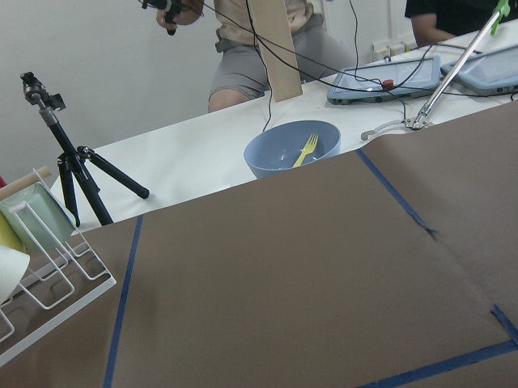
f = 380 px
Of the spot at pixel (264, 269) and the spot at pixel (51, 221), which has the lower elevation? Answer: the spot at pixel (264, 269)
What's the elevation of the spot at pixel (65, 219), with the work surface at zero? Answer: 96mm
